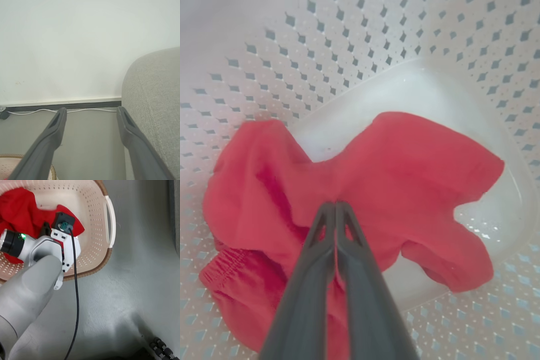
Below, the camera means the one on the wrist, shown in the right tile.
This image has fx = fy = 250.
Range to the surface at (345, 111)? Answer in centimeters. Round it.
25
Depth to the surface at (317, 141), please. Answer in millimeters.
247
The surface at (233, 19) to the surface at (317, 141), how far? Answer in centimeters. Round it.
13
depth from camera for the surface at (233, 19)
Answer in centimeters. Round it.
14
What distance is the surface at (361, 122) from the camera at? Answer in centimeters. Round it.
24
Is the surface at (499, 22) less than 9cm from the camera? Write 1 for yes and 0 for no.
0
